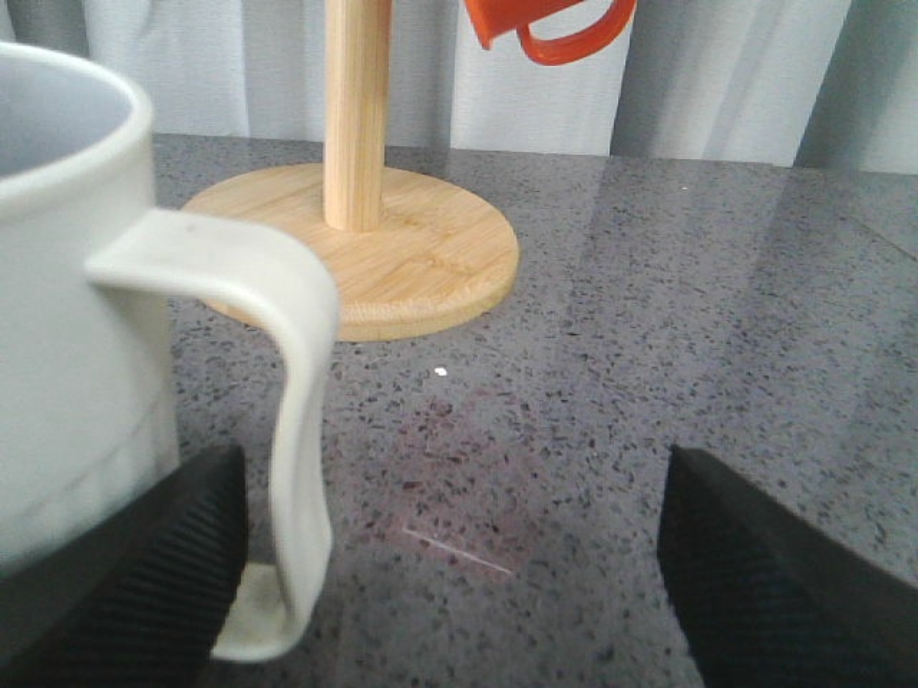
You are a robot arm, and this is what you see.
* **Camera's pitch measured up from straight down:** 56°
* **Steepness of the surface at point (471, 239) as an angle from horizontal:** 2°
